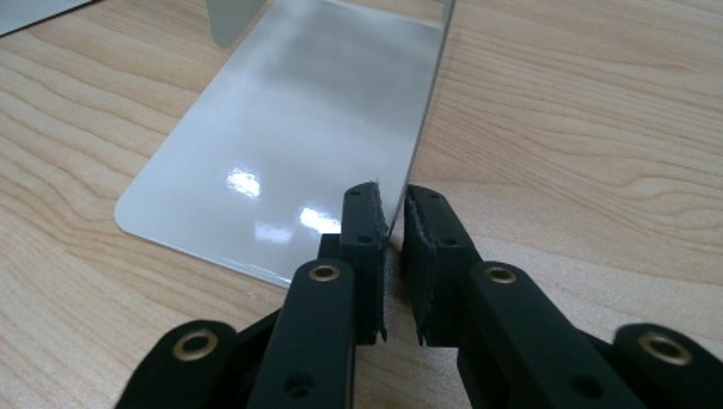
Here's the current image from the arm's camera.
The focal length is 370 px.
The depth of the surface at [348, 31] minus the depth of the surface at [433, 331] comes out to 9 centimetres.
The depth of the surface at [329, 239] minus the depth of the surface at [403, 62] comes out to -7 centimetres.
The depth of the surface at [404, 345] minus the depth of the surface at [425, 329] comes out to 2 centimetres.
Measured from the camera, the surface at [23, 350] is 10 centimetres away.
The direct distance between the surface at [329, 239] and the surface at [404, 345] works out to 4 centimetres.
